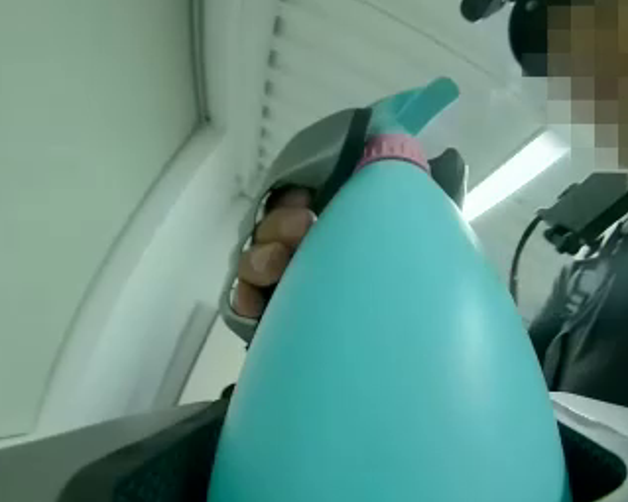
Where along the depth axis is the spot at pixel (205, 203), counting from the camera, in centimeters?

241.3 cm

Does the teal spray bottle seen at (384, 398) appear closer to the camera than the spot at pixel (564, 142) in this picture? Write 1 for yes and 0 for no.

1

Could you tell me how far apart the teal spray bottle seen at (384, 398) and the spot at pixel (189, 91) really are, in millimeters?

2171 mm

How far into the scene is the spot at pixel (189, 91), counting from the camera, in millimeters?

1772 mm

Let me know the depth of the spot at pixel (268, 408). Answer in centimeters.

7.2 cm

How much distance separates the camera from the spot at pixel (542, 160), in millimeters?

1220 mm

